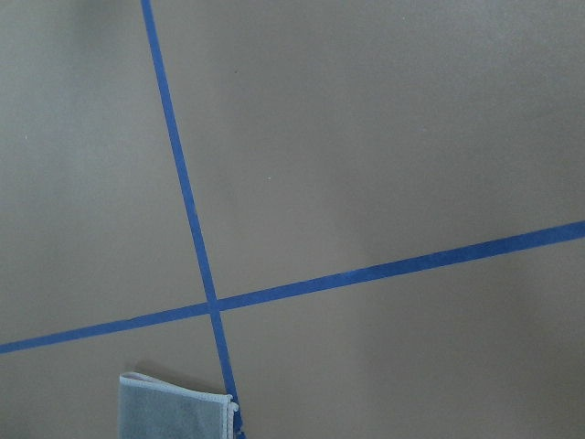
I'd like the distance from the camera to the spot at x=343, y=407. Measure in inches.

13 in

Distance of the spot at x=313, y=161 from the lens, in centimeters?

33 cm

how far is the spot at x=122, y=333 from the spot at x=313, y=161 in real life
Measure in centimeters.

25 cm

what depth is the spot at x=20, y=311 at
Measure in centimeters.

46 cm

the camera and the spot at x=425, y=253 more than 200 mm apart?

yes

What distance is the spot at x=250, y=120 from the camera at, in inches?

14 in

